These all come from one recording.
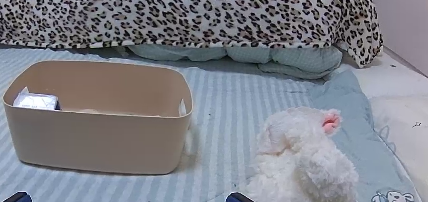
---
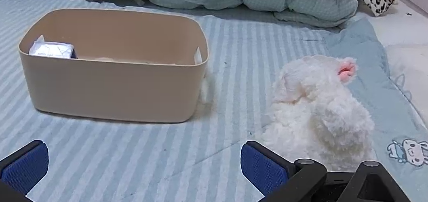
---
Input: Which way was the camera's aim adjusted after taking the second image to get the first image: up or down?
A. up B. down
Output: A.
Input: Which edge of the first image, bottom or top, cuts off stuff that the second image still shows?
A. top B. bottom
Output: B.
